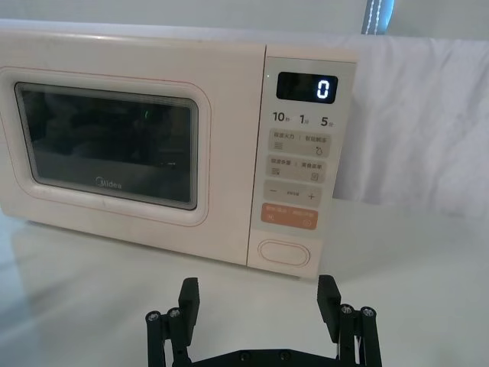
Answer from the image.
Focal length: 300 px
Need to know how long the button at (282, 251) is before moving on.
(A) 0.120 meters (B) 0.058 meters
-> (B) 0.058 meters
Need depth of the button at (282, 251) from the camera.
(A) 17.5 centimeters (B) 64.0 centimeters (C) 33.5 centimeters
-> (C) 33.5 centimeters
